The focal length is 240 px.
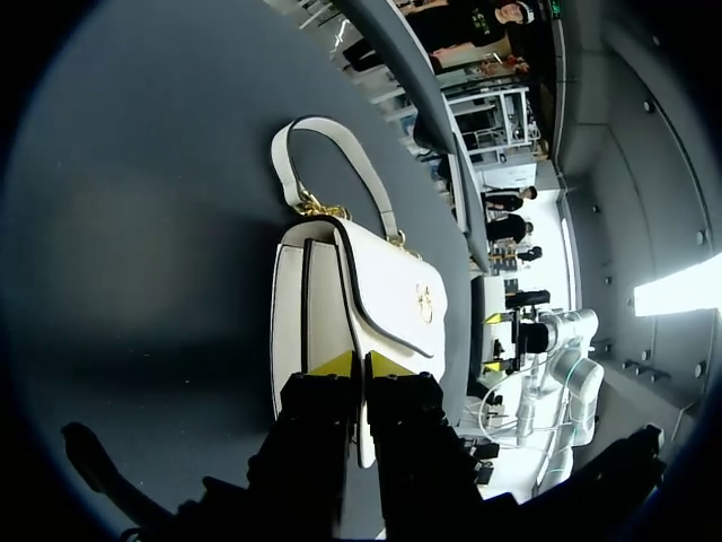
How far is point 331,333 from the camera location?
4.83 inches

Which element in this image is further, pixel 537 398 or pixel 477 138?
pixel 477 138

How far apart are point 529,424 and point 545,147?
4.14 meters

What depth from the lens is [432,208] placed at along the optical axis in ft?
1.60

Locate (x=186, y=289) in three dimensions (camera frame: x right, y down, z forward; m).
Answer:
(-0.089, 0.011, 0.099)

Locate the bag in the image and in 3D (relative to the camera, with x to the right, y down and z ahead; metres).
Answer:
[361, 294], at (0.000, 0.013, 0.119)

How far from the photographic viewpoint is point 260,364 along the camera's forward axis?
0.421 feet

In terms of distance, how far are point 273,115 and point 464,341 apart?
77.5cm

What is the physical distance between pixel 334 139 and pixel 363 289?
0.17 metres

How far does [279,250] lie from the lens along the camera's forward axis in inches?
5.51

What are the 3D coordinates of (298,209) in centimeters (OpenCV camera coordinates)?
(-4.5, -4.2, 16.4)

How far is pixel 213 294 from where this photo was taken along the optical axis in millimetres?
112

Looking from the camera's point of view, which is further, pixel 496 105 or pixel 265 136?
pixel 496 105

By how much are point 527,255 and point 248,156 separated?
5158mm

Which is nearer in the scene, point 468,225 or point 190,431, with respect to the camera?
point 190,431

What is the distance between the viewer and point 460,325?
26.26 inches

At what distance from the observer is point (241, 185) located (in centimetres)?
13.1

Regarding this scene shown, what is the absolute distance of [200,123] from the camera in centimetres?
10.1
